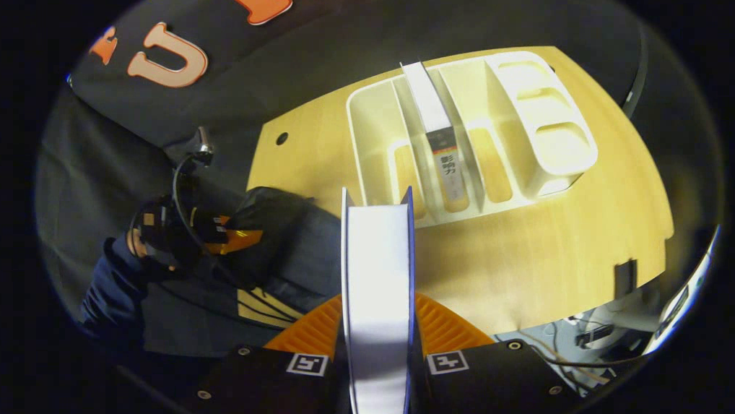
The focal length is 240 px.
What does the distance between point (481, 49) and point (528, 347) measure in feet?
2.415

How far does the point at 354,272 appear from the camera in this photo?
0.114 m

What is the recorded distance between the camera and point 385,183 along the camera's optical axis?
462 mm

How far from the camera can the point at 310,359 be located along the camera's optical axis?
0.221 feet

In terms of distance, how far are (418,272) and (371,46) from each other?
629 mm

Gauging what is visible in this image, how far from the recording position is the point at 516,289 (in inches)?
12.22

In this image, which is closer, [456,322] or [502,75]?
[456,322]

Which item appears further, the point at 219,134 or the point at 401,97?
the point at 219,134

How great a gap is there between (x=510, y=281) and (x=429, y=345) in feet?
1.083

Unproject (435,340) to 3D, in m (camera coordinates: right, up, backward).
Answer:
(0.030, -0.068, -0.084)

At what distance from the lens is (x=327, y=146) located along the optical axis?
0.615m

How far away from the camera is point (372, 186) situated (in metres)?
0.390

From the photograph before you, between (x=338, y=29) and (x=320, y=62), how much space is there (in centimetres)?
14.3

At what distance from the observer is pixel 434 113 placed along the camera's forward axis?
23.0cm

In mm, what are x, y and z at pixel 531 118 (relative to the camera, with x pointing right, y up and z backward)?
(234, 142, -248)

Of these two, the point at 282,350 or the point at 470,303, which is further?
the point at 470,303

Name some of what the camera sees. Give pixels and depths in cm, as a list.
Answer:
- bookshelf [479,130]: 42.0 cm
- schoolbag [284,246]: 50.4 cm

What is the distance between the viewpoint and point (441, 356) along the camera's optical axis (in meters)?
0.066
